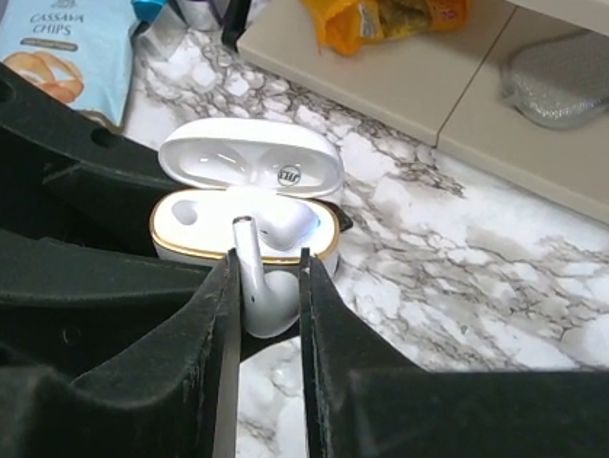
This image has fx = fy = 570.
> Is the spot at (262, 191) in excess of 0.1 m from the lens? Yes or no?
yes
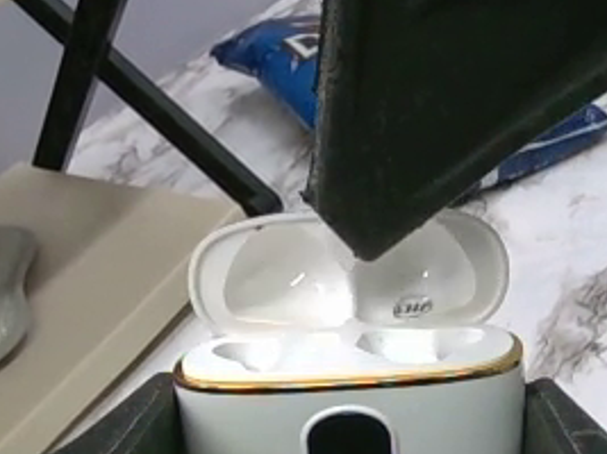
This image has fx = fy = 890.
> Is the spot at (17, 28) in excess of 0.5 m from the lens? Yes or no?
yes
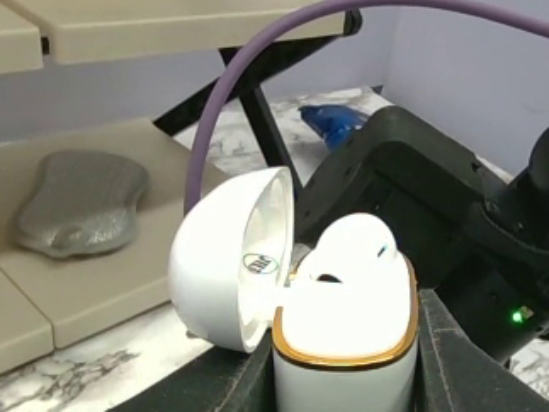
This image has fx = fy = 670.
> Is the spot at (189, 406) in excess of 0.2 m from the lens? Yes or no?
no
